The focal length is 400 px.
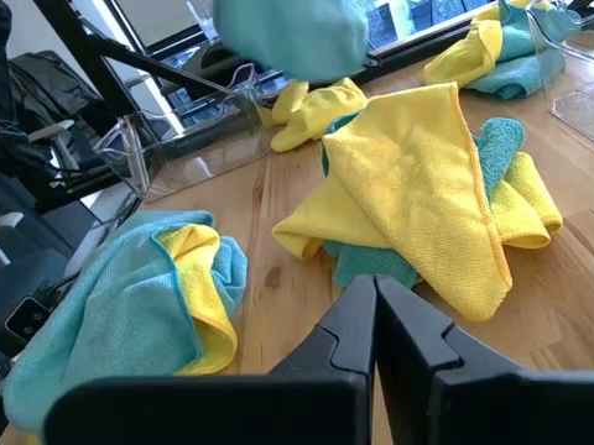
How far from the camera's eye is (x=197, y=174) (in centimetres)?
63.9

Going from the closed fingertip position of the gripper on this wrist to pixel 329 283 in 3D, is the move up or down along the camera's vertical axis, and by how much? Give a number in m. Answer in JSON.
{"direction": "down", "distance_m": 0.033}

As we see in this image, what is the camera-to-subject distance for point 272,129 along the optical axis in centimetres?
69.8

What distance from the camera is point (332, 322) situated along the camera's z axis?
3.01 inches

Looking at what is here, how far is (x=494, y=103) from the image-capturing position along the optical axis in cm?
46.6

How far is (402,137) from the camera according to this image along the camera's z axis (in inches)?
13.10

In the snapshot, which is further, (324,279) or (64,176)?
(64,176)

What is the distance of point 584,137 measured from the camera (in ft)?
1.13

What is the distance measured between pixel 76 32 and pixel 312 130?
419mm

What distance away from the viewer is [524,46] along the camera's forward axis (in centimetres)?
47.0

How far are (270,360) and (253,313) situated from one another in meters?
0.06

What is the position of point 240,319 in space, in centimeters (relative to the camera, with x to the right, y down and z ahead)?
(-4.7, 8.4, 35.4)

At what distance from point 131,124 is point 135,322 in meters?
0.53

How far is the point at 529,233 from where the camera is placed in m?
0.24

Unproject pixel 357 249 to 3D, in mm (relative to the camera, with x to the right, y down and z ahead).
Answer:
(47, 20, 306)

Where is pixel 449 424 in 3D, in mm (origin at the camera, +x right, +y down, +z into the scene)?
(21, 27, 52)

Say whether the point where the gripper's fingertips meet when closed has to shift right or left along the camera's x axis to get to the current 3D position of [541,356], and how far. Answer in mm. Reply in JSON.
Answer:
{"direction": "right", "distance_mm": 118}

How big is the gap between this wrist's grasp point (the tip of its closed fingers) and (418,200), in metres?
0.18

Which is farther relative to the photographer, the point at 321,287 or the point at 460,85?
the point at 460,85

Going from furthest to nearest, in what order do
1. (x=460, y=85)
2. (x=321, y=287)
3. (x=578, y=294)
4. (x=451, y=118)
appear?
(x=460, y=85), (x=321, y=287), (x=451, y=118), (x=578, y=294)

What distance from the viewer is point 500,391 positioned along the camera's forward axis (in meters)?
0.04

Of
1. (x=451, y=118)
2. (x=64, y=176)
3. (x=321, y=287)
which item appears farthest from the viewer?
(x=64, y=176)

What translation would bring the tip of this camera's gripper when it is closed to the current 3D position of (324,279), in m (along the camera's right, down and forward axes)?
(0.002, 0.031, 0.241)

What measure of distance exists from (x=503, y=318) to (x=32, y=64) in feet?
7.41

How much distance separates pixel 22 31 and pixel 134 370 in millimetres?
2406

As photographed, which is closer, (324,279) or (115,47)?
(324,279)

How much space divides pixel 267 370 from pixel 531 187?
23.9 centimetres
